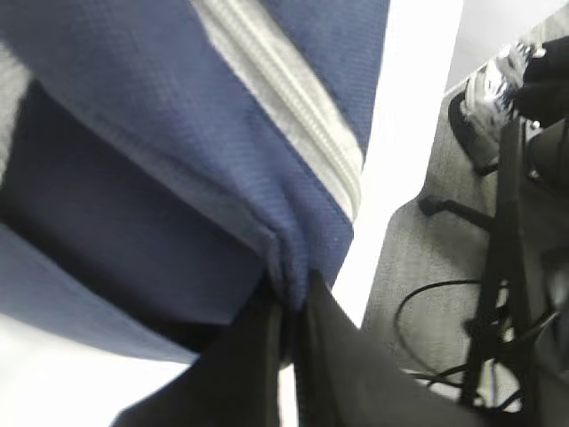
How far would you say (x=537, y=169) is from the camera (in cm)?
42.8

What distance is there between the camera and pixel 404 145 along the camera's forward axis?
0.389m

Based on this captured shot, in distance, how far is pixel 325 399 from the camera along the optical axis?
0.063m

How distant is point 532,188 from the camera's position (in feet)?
1.414

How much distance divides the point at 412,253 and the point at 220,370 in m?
1.221

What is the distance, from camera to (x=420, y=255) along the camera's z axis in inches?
48.67

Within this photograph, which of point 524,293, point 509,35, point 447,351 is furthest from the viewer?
point 447,351

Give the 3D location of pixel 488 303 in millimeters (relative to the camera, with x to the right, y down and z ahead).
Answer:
(202, 104, 436)

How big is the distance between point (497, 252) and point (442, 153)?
1032 mm

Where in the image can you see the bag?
(178, 134)

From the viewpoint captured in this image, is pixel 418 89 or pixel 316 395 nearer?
pixel 316 395

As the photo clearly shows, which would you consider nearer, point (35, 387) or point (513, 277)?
point (35, 387)

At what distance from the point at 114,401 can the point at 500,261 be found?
355 millimetres

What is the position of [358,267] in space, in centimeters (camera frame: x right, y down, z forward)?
(5.4, 5.0, 31.9)

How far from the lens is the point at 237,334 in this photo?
0.083 m

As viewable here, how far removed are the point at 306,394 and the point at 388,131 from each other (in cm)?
32.4

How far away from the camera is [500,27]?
64.8 cm

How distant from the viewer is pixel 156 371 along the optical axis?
23.5 cm
